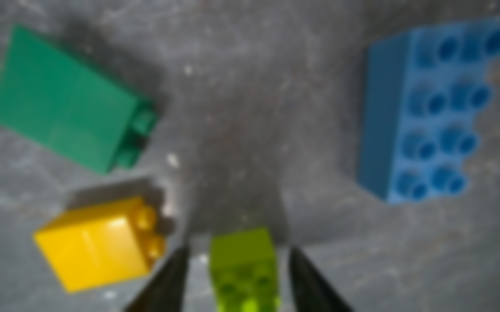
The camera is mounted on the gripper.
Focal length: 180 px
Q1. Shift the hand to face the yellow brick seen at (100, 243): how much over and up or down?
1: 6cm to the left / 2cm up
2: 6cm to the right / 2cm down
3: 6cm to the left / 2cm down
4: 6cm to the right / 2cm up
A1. 1: 6cm to the left / 2cm up

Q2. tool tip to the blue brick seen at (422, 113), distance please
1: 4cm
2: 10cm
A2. 2: 10cm

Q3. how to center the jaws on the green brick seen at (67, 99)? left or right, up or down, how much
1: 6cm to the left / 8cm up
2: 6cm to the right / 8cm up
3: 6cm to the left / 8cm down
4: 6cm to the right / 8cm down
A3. 1: 6cm to the left / 8cm up

